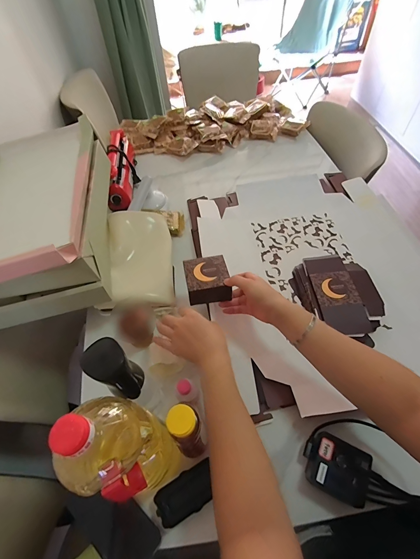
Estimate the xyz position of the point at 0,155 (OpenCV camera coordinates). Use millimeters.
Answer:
(-550, -327, 729)

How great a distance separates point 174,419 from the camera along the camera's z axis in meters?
0.380

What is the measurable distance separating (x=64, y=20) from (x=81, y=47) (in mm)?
116

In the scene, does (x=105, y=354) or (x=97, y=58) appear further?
(x=97, y=58)

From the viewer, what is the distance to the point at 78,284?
0.537 meters

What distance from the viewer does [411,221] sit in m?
1.702

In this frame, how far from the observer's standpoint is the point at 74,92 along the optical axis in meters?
1.227

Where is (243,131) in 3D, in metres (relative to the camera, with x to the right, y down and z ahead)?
(0.126, -0.555, 1.036)

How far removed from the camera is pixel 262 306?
475 millimetres

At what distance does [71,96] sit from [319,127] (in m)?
1.058

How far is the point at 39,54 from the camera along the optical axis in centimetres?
107.0

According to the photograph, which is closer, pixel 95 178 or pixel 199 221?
pixel 95 178

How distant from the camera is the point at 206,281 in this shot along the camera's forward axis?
0.533 meters

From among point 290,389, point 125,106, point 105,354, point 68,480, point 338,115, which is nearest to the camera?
point 68,480

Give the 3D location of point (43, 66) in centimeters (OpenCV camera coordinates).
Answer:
(-64.9, -83.1, 107.8)

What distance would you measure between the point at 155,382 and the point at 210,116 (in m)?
0.939

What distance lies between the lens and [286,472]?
453 millimetres

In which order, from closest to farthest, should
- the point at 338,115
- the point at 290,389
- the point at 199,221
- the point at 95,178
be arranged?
the point at 290,389, the point at 95,178, the point at 199,221, the point at 338,115

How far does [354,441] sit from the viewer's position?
0.474 metres

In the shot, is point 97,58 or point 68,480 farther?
point 97,58

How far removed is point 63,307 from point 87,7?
163.8cm

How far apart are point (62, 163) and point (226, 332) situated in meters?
0.759

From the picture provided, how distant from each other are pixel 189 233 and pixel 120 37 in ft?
4.395
